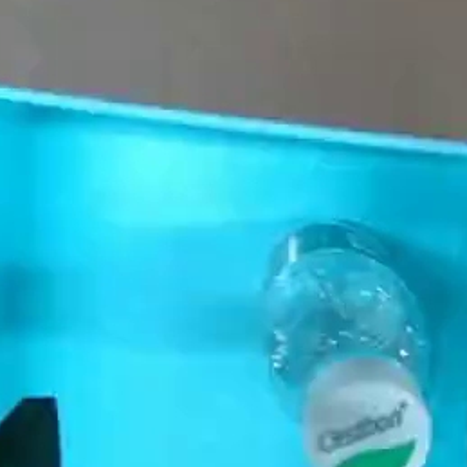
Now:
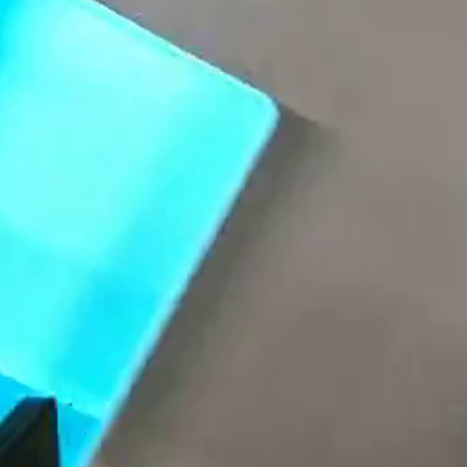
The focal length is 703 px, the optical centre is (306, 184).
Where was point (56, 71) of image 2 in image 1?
[133, 242]
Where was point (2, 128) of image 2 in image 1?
[86, 357]
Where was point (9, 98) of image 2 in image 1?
[80, 308]
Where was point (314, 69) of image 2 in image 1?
out of view
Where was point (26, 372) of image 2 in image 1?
out of view
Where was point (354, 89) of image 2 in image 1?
out of view
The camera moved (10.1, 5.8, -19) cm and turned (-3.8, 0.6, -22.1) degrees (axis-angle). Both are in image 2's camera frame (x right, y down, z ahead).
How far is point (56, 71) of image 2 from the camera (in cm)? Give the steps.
Same point in image 1: (133, 242)
Lens distortion: small
Without the rotation = (133, 242) rotated by (3.8, -0.6, 22.1) degrees = (125, 126)
Parallax in x = 125 - 56 = 69 px
Pixels from centre = 125 - 306 = -181 px
Depth = (focal length * move right - pixels from centre * move ahead) / parallax = (703 * 10.1 - (-181) * (-19)) / 69 = (7100.3 - 3439) / 69 = 3661.3 / 69 = 53.1 cm
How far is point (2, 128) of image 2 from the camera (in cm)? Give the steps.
Same point in image 1: (86, 357)
Lens distortion: small
Without the rotation = (86, 357) rotated by (3.8, -0.6, 22.1) degrees = (40, 214)
Parallax in y = 214 - 128 = 86 px
Pixels from centre = 214 - 184 = 30 px
Depth = (focal length * move down - pixels from centre * move ahead) / parallax = (703 * 5.8 - 30 * (-19)) / 86 = (4077.4 - (-570)) / 86 = 4647.4 / 86 = 54.0 cm
